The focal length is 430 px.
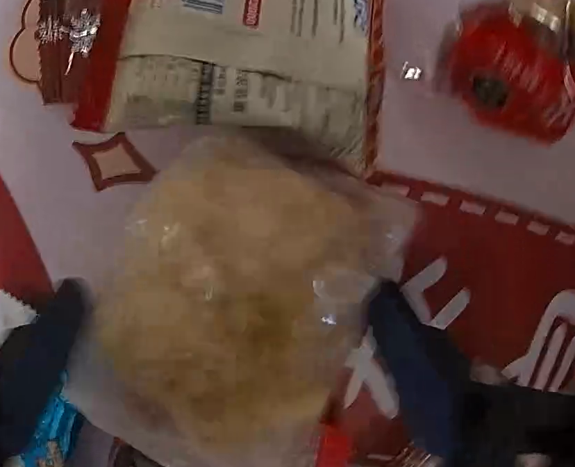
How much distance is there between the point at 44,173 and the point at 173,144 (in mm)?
48

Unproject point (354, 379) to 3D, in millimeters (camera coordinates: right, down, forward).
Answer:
(22, 46, 128)

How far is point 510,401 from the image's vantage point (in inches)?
2.89

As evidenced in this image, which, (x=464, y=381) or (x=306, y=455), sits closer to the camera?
(x=464, y=381)

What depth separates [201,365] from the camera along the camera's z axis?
9.6cm

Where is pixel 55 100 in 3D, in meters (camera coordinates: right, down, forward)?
(-0.077, -0.043, 0.122)

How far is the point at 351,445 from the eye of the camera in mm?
129

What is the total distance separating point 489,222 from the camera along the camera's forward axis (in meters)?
0.124

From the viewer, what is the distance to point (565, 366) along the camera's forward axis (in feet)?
0.416

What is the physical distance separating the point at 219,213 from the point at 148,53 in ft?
0.143

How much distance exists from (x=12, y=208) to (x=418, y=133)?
5.44 inches

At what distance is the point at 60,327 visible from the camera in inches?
3.33

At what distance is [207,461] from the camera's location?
9.8cm

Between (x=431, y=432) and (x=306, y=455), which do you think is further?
(x=306, y=455)

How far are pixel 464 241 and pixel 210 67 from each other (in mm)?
90

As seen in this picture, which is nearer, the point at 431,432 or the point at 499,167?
the point at 431,432

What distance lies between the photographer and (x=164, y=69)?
9.6cm

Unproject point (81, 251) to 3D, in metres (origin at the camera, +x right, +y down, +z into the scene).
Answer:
(-0.067, 0.007, 0.128)

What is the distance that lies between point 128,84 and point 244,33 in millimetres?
32

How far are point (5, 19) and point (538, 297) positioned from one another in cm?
21.9

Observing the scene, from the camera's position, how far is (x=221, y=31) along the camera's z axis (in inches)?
3.78
